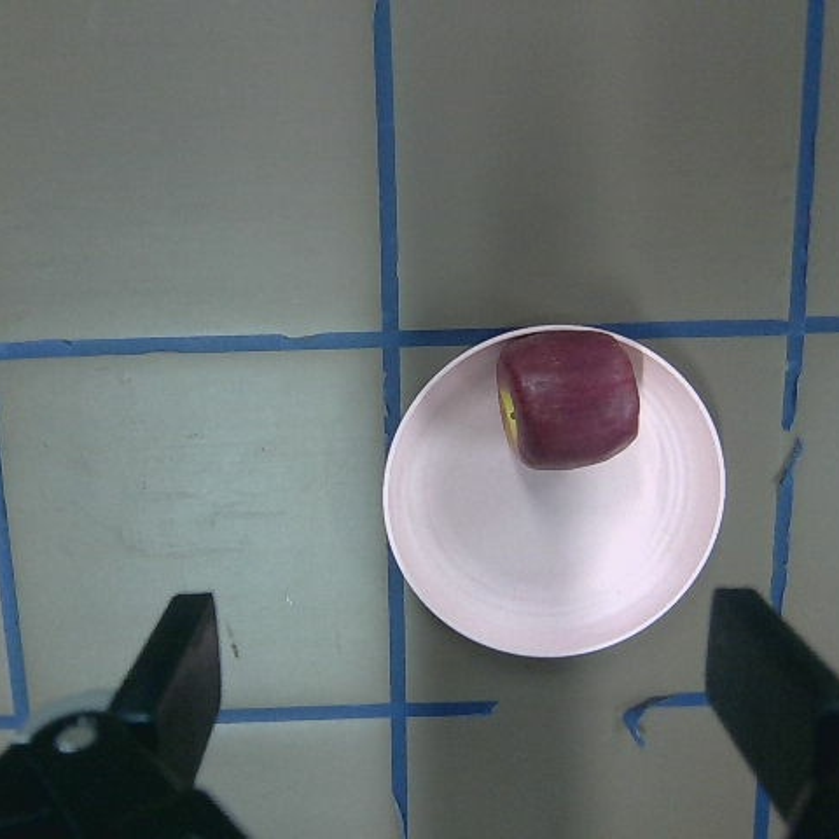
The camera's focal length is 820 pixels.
If this image were spun half a turn, would the gripper appear right of the apple?
=> yes
Suppose a robot must pull the apple, not push it, so it lines up with the image centre. Which side of the apple should the gripper hold, left or right?
=> left
